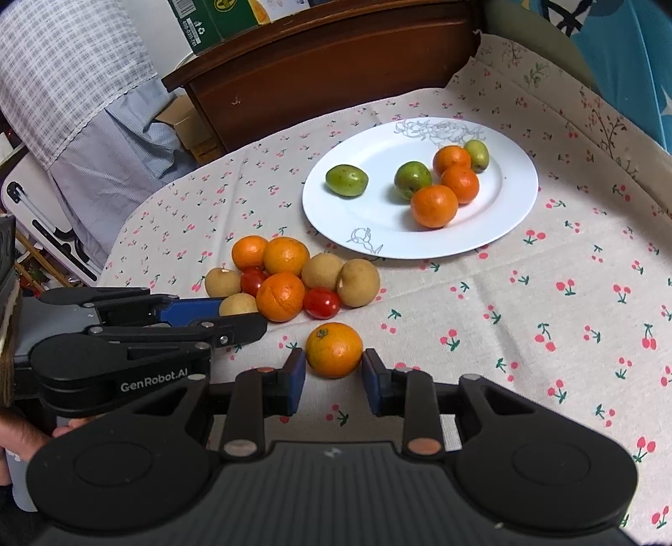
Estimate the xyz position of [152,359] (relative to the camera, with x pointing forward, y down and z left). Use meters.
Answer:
(0.111, 0.032, 0.074)

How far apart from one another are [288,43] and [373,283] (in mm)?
372

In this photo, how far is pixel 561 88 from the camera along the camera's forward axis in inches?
7.27

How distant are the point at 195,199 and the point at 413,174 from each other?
290mm

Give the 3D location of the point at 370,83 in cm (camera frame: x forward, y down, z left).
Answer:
(38.3, -28.5, -5.5)

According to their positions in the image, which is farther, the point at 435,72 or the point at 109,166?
the point at 109,166

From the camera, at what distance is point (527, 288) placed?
16.3 centimetres

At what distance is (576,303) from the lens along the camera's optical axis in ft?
0.474

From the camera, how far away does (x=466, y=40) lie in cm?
30.7

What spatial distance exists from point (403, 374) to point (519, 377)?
0.269ft

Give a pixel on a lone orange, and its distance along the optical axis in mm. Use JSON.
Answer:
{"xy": [334, 350], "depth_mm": 140}

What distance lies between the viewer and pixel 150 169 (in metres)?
0.573

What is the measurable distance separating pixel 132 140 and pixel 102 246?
27.3cm

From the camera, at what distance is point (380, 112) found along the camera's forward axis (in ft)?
1.182

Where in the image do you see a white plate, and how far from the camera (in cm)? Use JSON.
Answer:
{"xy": [378, 206], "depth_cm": 24.6}

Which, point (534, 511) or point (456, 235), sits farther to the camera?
point (456, 235)

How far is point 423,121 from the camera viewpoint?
298mm

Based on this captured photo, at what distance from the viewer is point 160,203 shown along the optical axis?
41.7cm

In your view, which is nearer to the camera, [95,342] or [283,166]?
[95,342]
